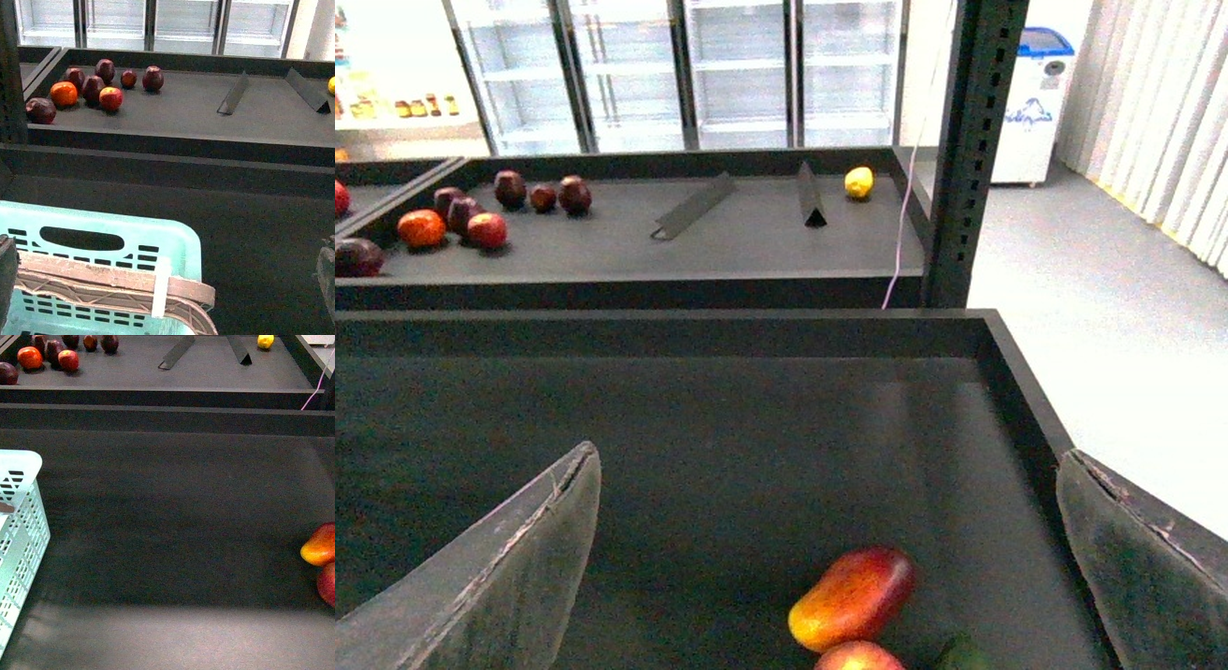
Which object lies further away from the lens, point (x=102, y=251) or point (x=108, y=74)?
Point (x=108, y=74) is the farther one.

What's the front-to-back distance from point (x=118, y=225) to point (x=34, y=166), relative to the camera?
Point (x=34, y=166) is farther by 37.3 cm.

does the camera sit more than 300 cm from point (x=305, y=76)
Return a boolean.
False

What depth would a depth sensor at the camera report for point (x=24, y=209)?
Close to 43.9 cm.

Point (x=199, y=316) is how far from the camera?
It's 22.3 cm away.

